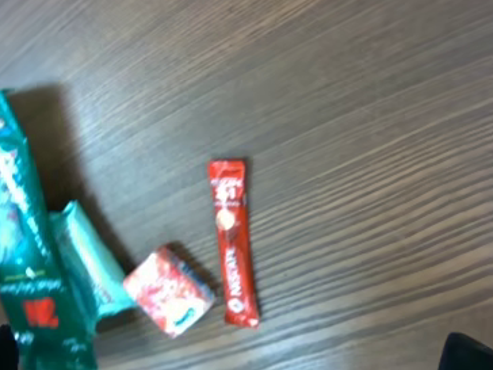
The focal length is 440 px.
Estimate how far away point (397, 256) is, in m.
0.359
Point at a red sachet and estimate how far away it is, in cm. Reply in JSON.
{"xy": [226, 171], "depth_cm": 37.7}
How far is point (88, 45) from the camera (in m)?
0.398
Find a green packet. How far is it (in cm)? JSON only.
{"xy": [49, 301], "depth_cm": 43.1}
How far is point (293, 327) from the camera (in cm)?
40.1
